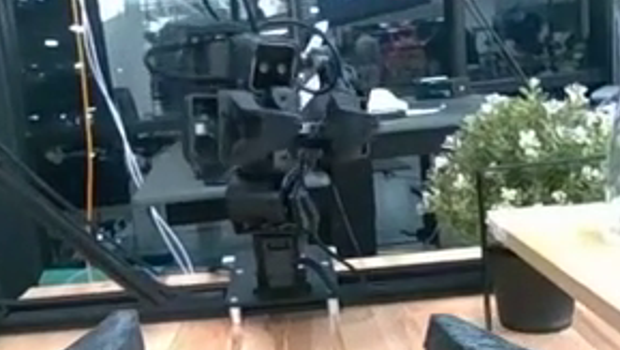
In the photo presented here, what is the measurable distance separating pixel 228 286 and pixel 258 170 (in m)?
0.156

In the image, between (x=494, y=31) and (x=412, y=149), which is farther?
(x=494, y=31)

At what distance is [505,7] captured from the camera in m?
3.737

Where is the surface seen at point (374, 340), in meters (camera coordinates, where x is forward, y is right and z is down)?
(0.675, 0.061, 0.160)

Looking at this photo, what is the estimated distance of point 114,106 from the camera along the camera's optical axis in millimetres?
3567

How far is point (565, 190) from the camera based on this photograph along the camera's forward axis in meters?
0.589

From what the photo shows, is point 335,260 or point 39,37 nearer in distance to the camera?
point 335,260

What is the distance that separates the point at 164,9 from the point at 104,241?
3100mm

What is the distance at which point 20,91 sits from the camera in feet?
11.719

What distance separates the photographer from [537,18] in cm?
375.8

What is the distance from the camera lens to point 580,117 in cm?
61.6

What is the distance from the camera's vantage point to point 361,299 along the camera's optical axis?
2.546ft

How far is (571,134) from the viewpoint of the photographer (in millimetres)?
600

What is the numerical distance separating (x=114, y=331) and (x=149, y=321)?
2.318 ft

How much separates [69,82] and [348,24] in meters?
2.455

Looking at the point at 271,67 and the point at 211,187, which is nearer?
the point at 271,67

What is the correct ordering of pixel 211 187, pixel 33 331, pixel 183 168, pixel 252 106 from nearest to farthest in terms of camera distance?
1. pixel 252 106
2. pixel 33 331
3. pixel 211 187
4. pixel 183 168

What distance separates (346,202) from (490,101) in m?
0.634

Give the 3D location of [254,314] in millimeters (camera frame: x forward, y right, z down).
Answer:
(766, -63, 156)

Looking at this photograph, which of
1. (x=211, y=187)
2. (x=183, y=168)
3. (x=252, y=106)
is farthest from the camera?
(x=183, y=168)

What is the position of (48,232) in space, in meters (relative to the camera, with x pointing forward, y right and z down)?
(0.746, -0.293, 0.064)

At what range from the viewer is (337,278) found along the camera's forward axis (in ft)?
2.664

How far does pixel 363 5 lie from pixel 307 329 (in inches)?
36.35
